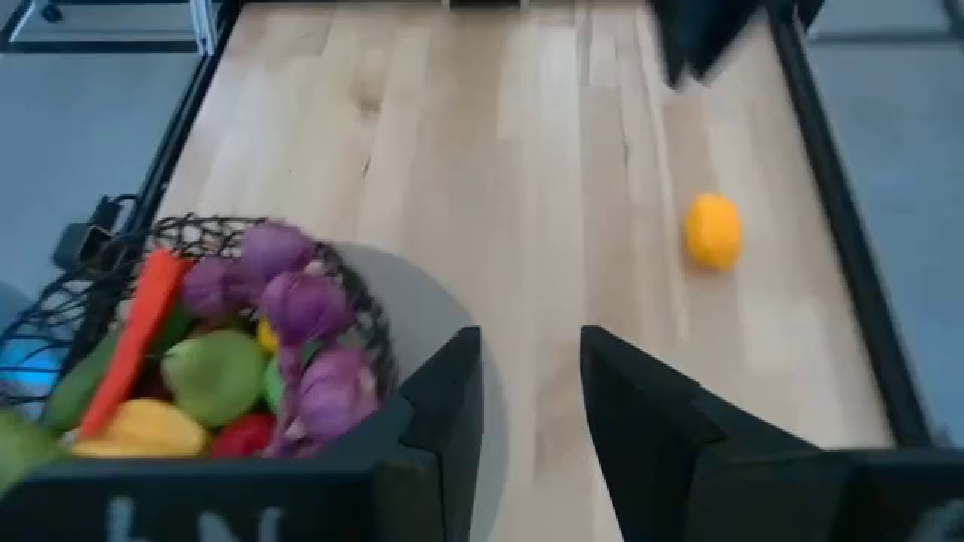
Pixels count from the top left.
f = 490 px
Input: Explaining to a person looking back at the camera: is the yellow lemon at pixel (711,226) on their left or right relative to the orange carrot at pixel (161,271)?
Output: left
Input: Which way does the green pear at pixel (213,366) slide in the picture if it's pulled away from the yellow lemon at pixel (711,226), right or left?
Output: left
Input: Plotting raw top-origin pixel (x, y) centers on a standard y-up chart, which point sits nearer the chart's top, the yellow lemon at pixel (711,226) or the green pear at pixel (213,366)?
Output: the green pear
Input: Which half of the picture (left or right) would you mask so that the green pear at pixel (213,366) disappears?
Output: left
